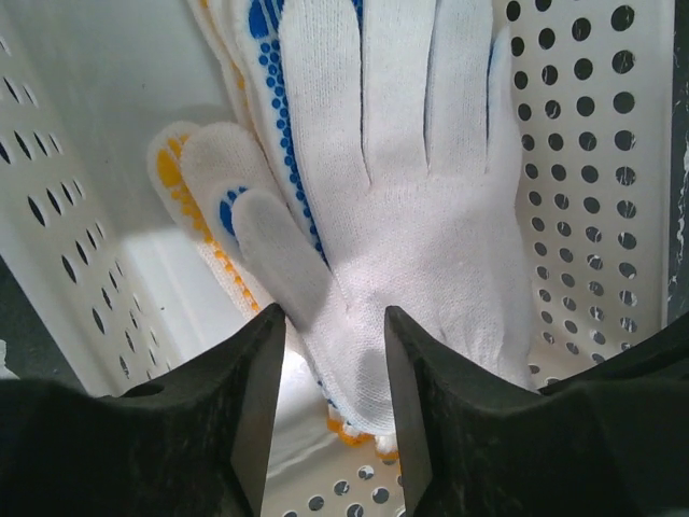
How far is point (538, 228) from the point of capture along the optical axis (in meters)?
0.225

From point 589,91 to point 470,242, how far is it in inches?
3.05

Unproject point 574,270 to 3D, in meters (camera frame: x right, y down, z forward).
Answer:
(0.122, 0.004, 0.215)

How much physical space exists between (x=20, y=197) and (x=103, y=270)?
40 mm

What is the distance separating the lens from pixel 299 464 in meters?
0.224

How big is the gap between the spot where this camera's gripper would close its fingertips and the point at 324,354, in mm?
23

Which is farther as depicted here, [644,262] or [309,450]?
[309,450]

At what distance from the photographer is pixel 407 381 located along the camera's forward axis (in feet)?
0.342

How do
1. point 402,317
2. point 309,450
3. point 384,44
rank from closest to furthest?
point 402,317 → point 384,44 → point 309,450

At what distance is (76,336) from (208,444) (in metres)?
0.048

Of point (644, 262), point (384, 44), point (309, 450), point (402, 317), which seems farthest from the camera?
point (309, 450)

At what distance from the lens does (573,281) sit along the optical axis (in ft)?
0.719

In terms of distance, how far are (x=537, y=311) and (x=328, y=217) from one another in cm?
15.8

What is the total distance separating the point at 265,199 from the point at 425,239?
7.1 cm

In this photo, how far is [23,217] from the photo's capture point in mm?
90

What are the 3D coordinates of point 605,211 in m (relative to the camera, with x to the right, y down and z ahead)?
(0.121, -0.023, 0.187)

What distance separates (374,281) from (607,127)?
11.5cm

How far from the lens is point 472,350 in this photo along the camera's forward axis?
185 mm

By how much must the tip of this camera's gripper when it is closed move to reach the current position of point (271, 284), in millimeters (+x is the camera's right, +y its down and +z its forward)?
(-22, -11, 3)

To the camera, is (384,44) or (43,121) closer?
(43,121)

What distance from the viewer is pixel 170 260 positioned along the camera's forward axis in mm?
173

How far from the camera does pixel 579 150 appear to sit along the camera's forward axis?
186mm

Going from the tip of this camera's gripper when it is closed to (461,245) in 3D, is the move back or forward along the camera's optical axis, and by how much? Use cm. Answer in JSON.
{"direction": "forward", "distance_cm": 3.6}

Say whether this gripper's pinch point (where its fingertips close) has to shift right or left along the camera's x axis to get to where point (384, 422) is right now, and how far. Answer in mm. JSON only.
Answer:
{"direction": "right", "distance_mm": 21}

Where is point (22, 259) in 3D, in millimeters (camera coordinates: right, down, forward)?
(-64, -1, 85)

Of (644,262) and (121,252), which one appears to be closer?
(121,252)

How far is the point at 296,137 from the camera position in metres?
0.152
